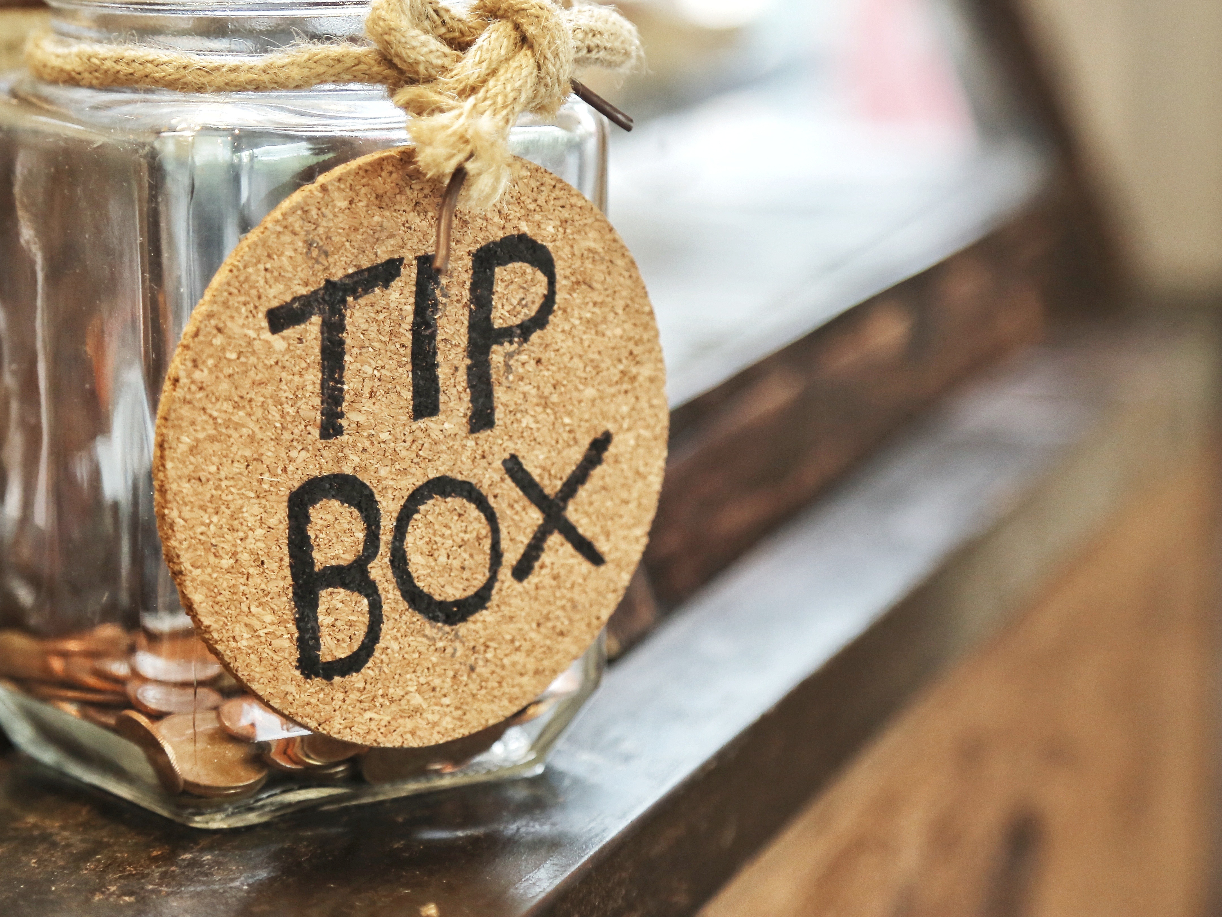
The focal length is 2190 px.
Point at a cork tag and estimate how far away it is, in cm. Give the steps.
Pixel: (413, 453)
Edge pixels: (325, 731), (524, 162)
Apparent size = √((524 - 325)² + (731 - 162)²) = 603 px
Real size ≈ 10.1 cm
Depth = focal length × real size / apparent size = 2190 × 10.1 / 603 = 36.7 cm
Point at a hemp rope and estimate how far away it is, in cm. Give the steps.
Pixel: (402, 59)
Edge pixels: (28, 68), (638, 59)
Apparent size = √((638 - 28)² + (68 - 59)²) = 610 px
Real size ≈ 10.1 cm
Depth = focal length × real size / apparent size = 2190 × 10.1 / 610 = 36.3 cm
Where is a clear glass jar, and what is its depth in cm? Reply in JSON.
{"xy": [108, 347], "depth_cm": 37.5}
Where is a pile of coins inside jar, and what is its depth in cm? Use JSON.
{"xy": [206, 712], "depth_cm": 37.3}
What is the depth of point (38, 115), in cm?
38.5
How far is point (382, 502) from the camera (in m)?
0.37
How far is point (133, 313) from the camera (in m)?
0.37
